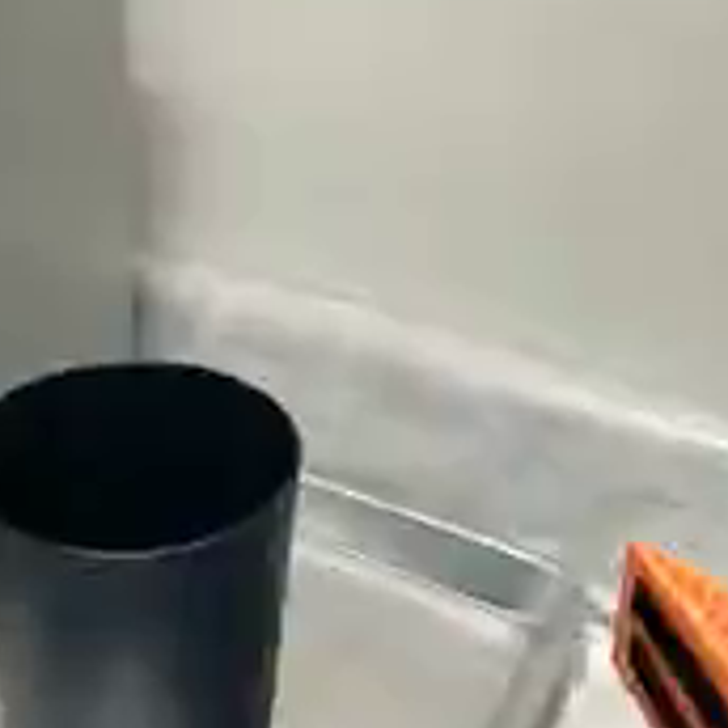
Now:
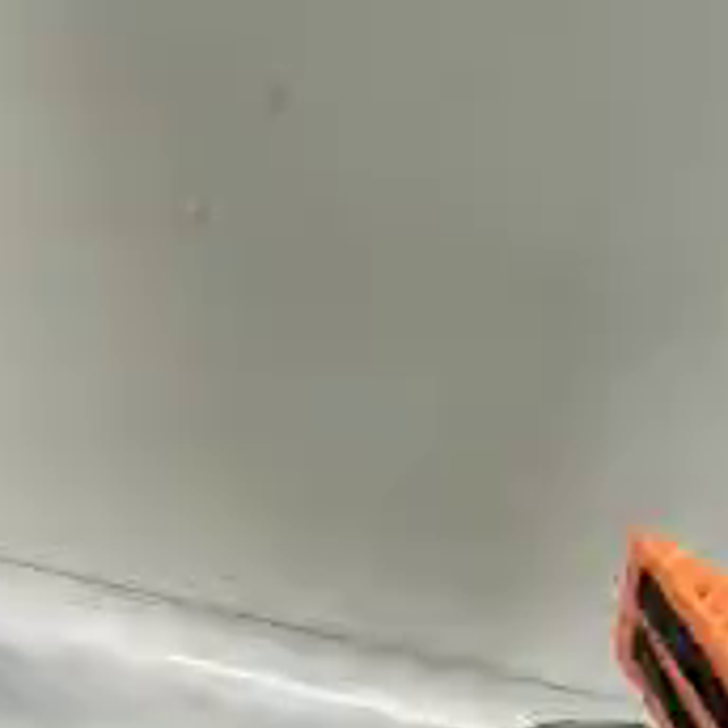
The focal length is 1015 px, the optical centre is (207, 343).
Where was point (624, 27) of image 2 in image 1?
out of view
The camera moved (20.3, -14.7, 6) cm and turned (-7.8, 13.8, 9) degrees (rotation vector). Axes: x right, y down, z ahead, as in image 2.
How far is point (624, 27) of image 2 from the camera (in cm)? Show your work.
In image 1: out of view, so can't triangulate
Estimated depth ≈ 23.4 cm
